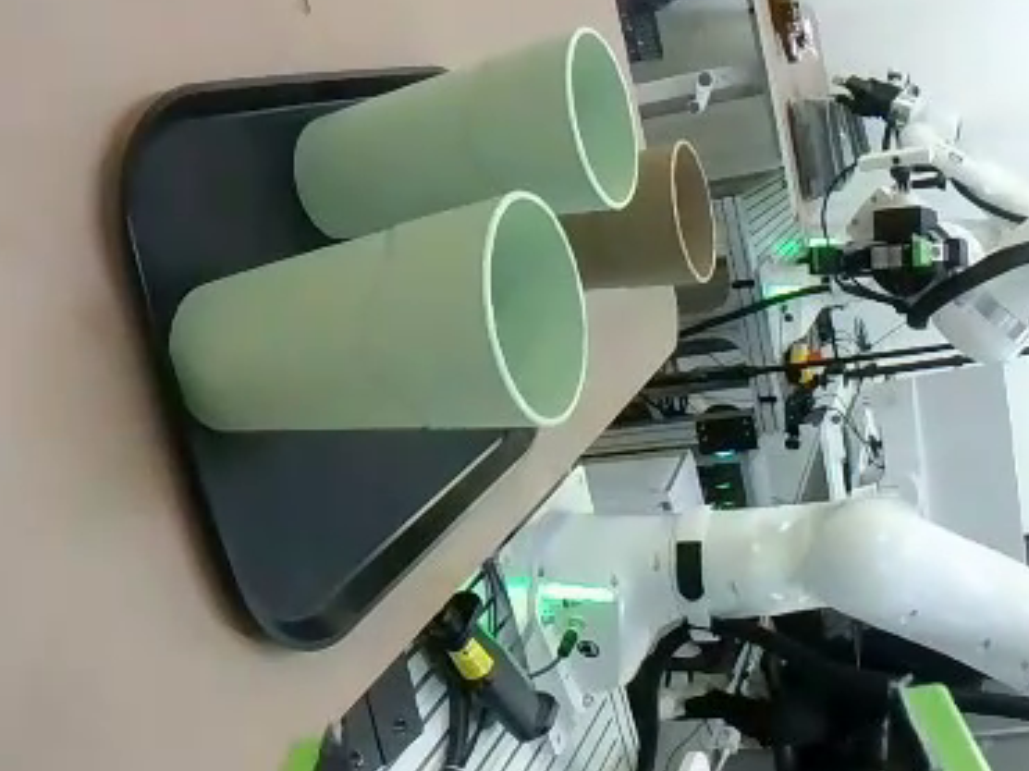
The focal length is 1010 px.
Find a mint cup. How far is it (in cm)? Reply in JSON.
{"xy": [536, 120], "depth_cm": 42.6}
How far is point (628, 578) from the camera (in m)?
0.954
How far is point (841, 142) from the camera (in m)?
2.422
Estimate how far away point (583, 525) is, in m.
1.010
